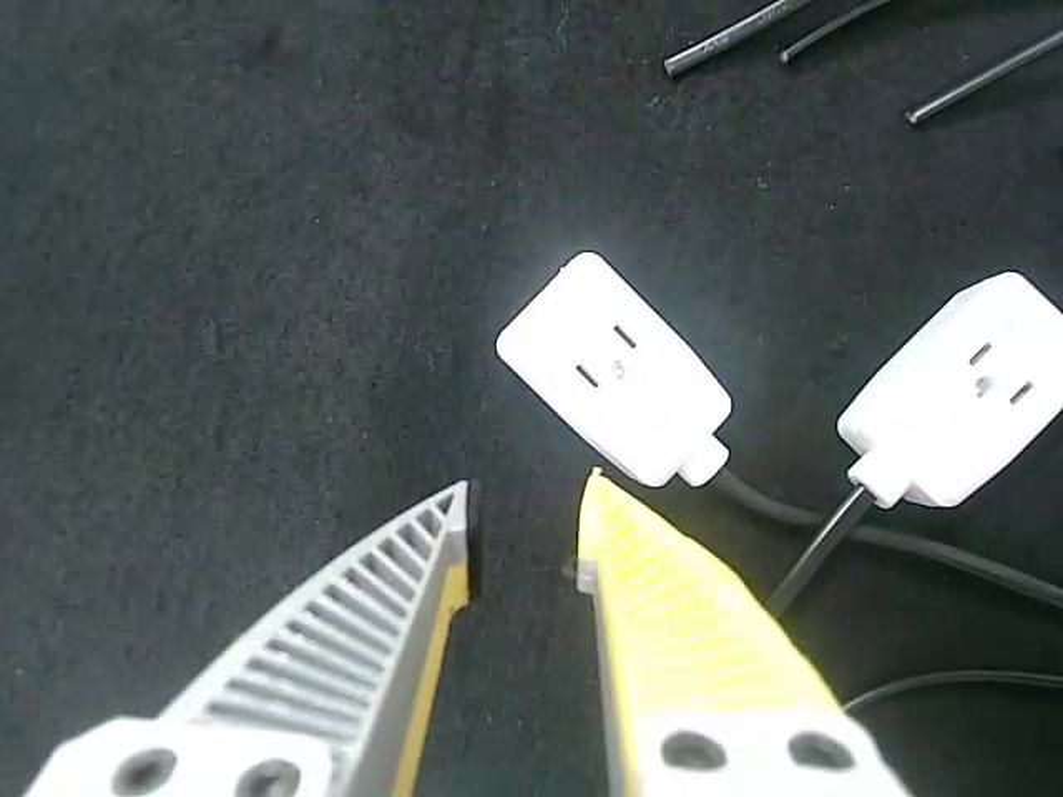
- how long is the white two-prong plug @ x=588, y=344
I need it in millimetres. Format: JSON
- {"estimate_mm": 54}
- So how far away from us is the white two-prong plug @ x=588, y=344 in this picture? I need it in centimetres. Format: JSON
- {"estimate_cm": 16.3}
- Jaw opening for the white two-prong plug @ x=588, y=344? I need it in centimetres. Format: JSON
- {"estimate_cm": 3.0}
